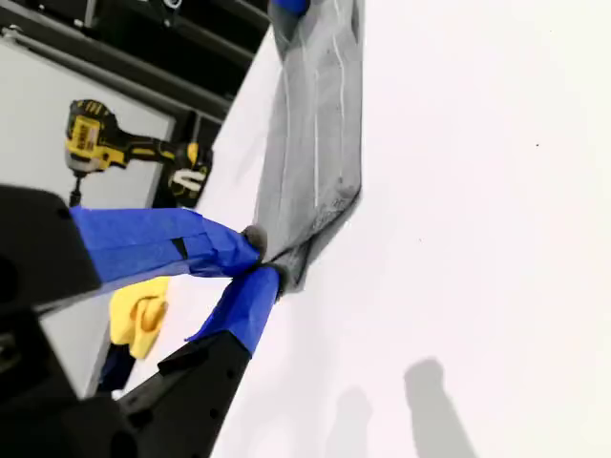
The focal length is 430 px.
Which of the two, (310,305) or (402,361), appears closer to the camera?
(402,361)

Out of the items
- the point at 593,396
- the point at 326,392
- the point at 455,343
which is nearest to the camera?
the point at 593,396

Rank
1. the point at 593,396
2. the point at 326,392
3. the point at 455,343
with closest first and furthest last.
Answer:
1. the point at 593,396
2. the point at 455,343
3. the point at 326,392

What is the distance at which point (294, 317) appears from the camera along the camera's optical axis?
27.1 cm

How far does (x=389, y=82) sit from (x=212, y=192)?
48.1 cm

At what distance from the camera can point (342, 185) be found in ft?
0.83

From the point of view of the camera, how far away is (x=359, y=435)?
7.39 inches

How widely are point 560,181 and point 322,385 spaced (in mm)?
147

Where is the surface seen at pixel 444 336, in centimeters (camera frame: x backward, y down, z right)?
(-16.4, 4.1, 5.1)

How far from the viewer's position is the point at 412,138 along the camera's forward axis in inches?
8.71

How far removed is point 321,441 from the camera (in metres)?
0.21

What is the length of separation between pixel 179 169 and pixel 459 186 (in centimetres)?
65.9

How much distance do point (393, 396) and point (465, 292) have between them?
53 mm

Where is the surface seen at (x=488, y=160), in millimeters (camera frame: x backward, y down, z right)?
(-172, -27, 71)

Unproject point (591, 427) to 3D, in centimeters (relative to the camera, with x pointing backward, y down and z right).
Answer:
(-11.2, 5.2, 7.4)

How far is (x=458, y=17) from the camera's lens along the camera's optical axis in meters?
0.22

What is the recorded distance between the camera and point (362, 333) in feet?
0.68

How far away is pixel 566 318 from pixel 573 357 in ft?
0.04

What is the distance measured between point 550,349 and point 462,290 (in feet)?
0.13

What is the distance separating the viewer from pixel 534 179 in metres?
0.15

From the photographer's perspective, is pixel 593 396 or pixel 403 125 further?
pixel 403 125

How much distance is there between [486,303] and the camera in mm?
152

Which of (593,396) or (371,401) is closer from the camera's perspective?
(593,396)
